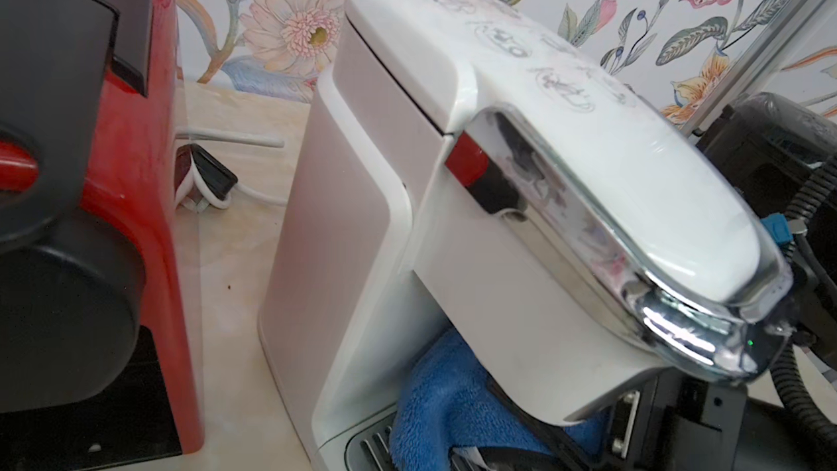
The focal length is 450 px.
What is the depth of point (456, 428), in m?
0.22
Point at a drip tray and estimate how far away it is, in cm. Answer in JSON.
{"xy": [369, 463], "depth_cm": 26.3}
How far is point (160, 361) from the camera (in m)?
0.19
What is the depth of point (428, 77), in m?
0.15
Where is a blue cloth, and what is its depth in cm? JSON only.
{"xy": [453, 413], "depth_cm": 22.5}
